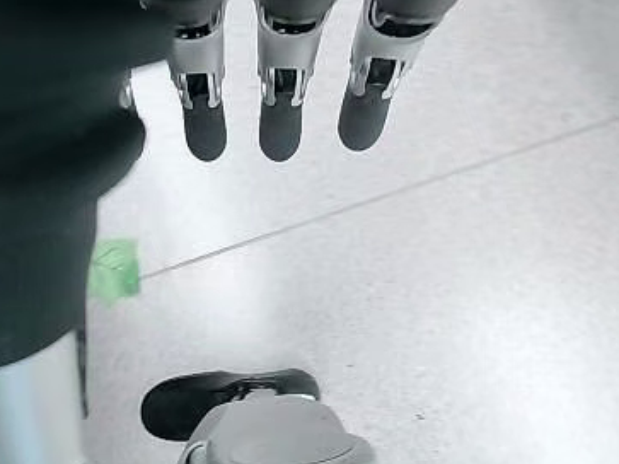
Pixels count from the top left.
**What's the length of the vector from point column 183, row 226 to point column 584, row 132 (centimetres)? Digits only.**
41.4

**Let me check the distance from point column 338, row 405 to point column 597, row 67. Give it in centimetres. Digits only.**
42.9

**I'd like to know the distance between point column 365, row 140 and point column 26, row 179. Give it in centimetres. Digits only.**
15.4

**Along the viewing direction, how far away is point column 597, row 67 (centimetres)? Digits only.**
62.5

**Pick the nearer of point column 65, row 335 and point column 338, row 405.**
point column 65, row 335

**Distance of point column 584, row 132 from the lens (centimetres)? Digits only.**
61.2

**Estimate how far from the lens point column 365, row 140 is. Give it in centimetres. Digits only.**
19.4

